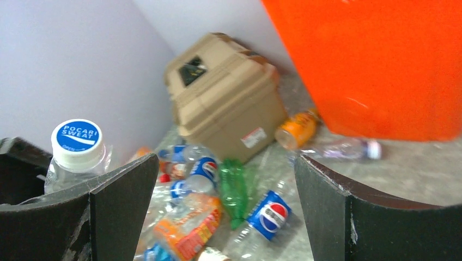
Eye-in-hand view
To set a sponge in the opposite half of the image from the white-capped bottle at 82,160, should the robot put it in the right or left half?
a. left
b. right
b.
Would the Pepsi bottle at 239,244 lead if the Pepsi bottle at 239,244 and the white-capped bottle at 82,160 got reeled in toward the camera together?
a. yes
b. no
b.
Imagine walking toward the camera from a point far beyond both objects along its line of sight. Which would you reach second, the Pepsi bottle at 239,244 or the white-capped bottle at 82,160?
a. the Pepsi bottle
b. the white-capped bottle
b.
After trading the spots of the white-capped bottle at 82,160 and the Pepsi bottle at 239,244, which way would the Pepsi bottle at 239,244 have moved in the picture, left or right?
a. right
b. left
b.
